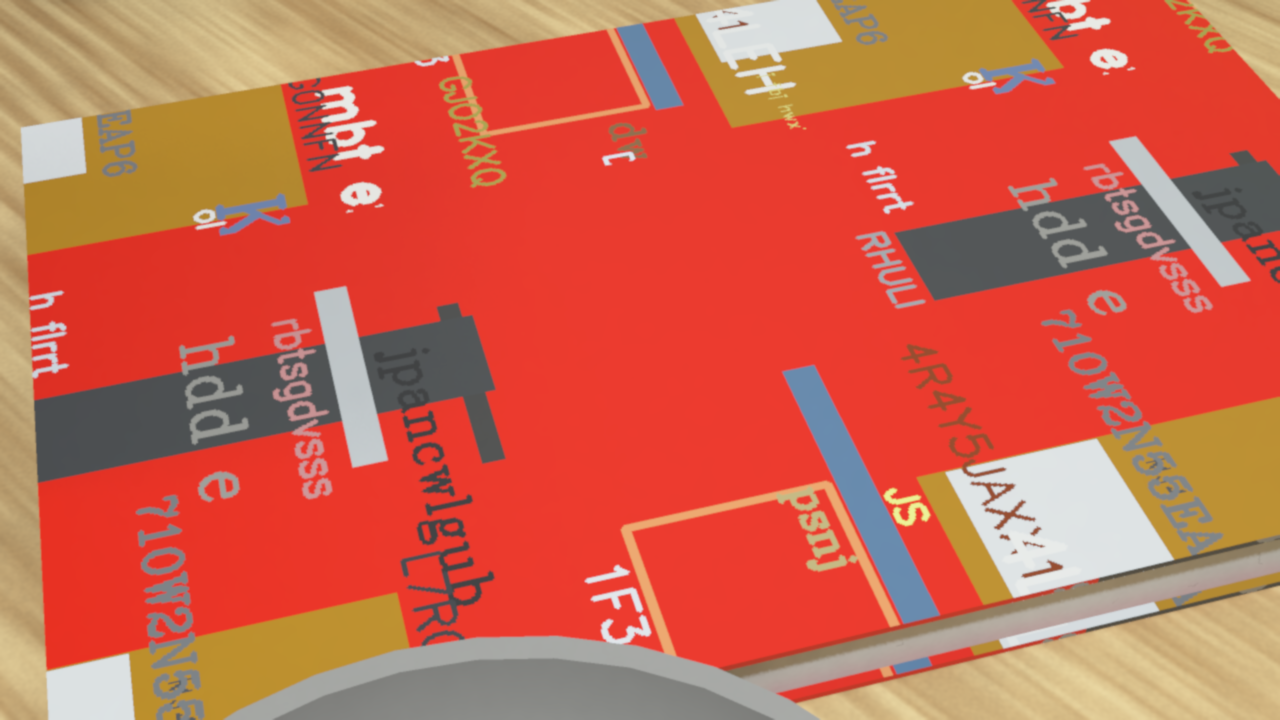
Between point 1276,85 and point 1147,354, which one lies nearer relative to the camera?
point 1147,354

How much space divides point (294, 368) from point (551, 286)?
0.132 feet

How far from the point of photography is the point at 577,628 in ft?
0.74

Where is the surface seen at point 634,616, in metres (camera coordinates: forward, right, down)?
(0.226, -0.001, 0.032)

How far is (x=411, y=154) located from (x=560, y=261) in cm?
3.7

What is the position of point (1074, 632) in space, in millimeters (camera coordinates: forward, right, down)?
(237, 57, 36)

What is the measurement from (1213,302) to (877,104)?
6.8 cm

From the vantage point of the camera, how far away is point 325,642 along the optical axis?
22.4cm

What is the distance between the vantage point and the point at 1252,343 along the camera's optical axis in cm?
26.0

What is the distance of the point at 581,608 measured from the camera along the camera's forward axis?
0.746 feet

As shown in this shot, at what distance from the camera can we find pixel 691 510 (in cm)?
23.9

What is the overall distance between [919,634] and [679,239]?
0.258ft

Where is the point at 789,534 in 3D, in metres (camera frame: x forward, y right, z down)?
(0.236, 0.019, 0.023)

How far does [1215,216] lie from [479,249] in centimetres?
11.4

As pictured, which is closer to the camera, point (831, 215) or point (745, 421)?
point (745, 421)

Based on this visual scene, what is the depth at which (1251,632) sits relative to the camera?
9.34 inches

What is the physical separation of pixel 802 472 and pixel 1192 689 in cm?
5.7

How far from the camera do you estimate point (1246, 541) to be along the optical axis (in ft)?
0.77

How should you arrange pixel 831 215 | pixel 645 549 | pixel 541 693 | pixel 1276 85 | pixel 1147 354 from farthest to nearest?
pixel 1276 85 > pixel 831 215 > pixel 1147 354 > pixel 645 549 > pixel 541 693

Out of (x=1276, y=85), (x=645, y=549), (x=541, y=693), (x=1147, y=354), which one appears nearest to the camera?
(x=541, y=693)

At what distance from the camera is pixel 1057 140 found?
0.971ft

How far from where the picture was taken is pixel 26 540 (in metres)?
0.25

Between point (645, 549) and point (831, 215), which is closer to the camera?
point (645, 549)
